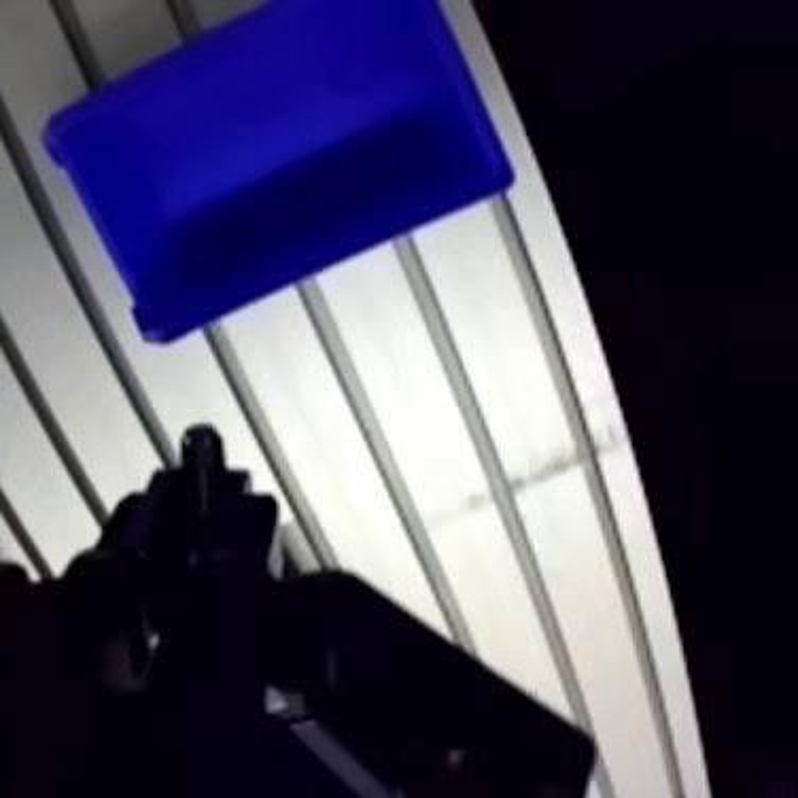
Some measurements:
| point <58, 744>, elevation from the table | 31.0 cm |
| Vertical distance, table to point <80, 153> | 3.4 cm |
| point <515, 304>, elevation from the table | 0.0 cm |
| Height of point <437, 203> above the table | 7.4 cm |
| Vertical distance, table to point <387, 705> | 29.5 cm |
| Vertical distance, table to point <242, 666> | 29.6 cm |
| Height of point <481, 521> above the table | 0.0 cm |
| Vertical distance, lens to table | 38.3 cm |
